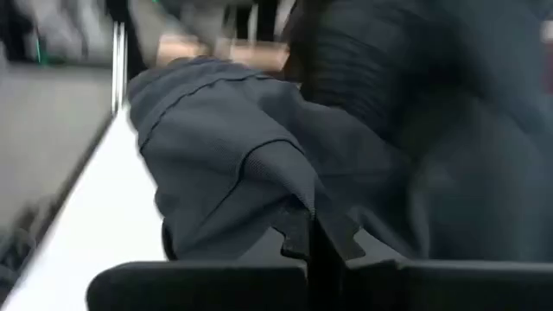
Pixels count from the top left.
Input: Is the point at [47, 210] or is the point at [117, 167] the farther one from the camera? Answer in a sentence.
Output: Comparing the point at [117, 167] and the point at [47, 210], the more distant object is the point at [117, 167].
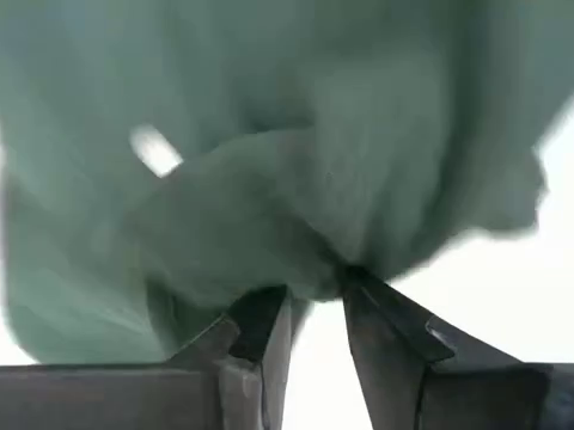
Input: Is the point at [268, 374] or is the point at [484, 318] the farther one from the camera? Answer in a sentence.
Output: Comparing the point at [484, 318] and the point at [268, 374], the more distant object is the point at [484, 318].
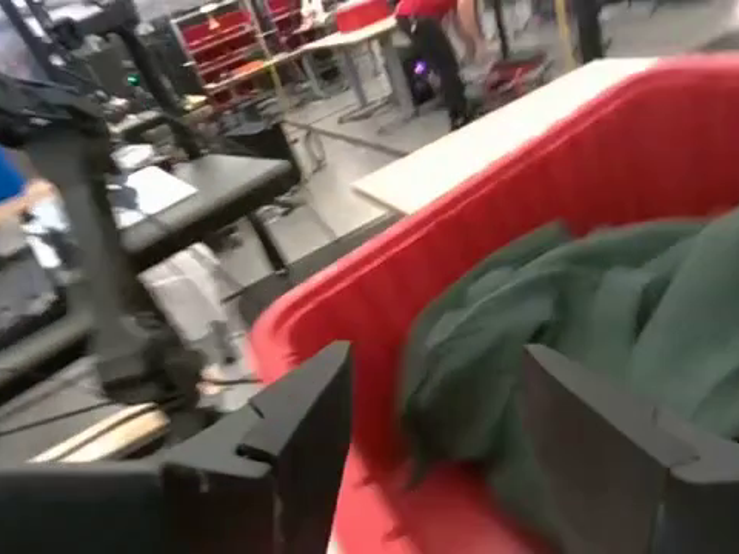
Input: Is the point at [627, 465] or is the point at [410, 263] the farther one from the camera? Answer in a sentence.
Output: Comparing the point at [410, 263] and the point at [627, 465], the more distant object is the point at [410, 263].
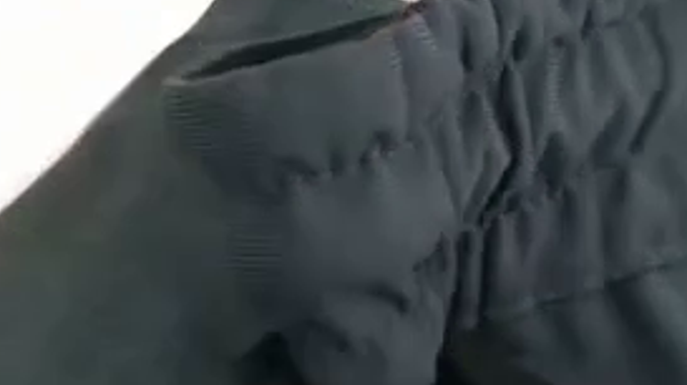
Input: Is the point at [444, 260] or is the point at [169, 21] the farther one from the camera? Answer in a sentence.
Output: Comparing the point at [169, 21] and the point at [444, 260], the more distant object is the point at [169, 21].
